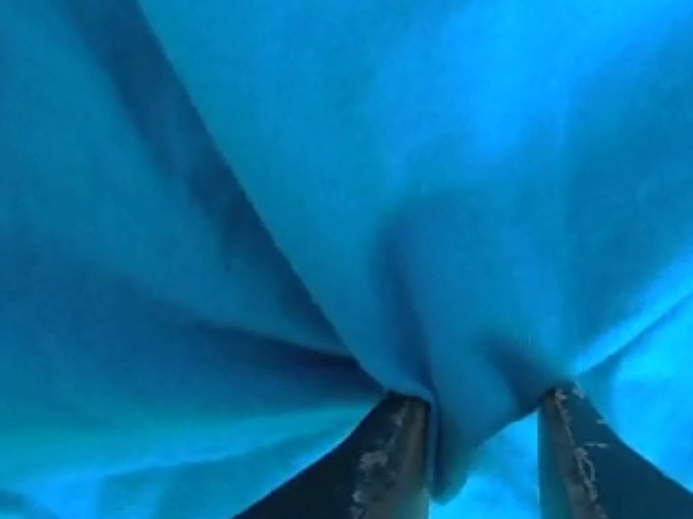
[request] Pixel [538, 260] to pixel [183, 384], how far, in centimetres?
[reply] ~5.8 centimetres
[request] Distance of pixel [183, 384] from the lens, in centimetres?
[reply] ~13.2 centimetres
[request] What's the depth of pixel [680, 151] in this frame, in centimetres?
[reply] ~13.5 centimetres
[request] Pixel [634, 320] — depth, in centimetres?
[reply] ~14.3 centimetres
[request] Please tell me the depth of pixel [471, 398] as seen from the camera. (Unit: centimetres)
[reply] ~14.1 centimetres
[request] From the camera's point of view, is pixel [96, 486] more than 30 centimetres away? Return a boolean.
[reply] false
